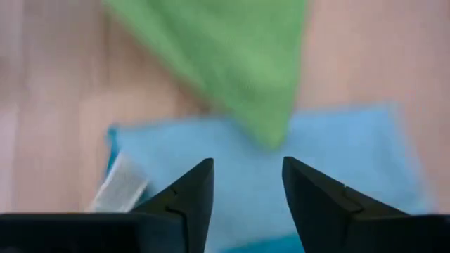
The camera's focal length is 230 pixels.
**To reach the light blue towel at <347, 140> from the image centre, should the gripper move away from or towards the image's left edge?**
away from

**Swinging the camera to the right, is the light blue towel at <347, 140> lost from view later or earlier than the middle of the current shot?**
later

